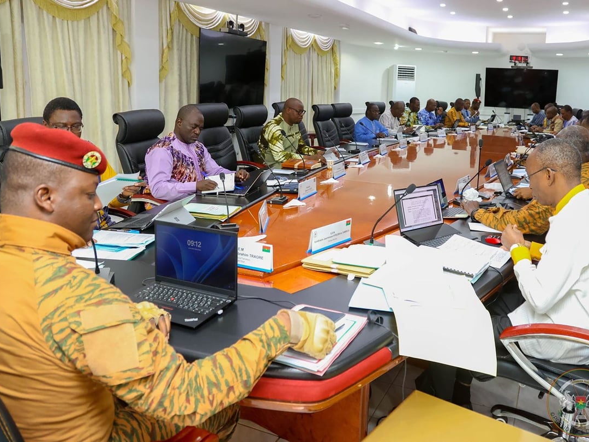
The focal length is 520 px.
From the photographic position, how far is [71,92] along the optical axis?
4482 mm

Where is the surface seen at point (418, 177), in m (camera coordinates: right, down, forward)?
(0.84, -0.29, 3.51)

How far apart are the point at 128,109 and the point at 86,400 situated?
4564 millimetres

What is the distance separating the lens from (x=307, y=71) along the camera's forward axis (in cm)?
869

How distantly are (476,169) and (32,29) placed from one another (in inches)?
145

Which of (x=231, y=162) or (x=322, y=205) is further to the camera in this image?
(x=231, y=162)

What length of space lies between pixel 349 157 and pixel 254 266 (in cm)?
289

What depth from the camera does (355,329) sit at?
123 cm

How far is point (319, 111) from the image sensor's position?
603 centimetres

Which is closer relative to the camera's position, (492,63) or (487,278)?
(487,278)

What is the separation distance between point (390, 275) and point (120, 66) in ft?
14.0

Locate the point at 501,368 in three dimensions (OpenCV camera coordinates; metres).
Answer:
(0.63, 0.45, 1.57)

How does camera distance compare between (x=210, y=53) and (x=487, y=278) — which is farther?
(x=210, y=53)

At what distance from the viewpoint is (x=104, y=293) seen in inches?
34.0

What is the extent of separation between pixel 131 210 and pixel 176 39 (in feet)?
11.3

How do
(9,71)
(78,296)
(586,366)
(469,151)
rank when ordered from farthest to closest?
(469,151), (9,71), (586,366), (78,296)

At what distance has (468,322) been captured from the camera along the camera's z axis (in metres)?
1.32

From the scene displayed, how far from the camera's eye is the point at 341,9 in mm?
6366

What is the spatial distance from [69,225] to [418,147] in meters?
4.89

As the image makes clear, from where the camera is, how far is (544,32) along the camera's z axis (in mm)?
11657

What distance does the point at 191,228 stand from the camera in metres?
1.35

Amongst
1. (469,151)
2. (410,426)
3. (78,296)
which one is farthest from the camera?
(469,151)

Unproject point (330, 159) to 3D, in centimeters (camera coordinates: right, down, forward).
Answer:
(28, -47, 393)
